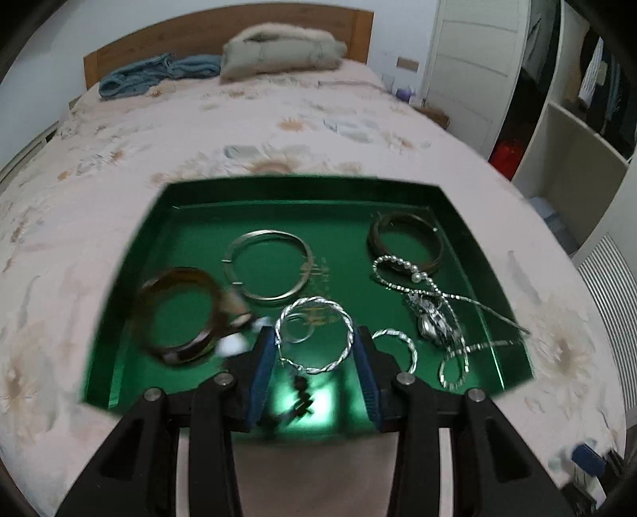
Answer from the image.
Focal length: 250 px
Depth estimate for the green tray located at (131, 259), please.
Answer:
The green tray located at (131, 259) sits about 6.2 in away.
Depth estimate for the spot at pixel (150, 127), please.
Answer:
The spot at pixel (150, 127) sits about 16.9 in away.
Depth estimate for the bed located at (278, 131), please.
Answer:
The bed located at (278, 131) sits about 14.8 in away.
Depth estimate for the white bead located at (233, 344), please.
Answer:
The white bead located at (233, 344) sits about 5.5 in away.
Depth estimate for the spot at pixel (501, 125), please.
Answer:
The spot at pixel (501, 125) sits about 31.5 in away.
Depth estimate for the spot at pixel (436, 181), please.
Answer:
The spot at pixel (436, 181) sits about 12.3 in away.
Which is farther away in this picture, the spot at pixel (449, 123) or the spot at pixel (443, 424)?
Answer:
Farther: the spot at pixel (449, 123)
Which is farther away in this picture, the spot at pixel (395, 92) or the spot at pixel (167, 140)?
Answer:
The spot at pixel (395, 92) is further away.
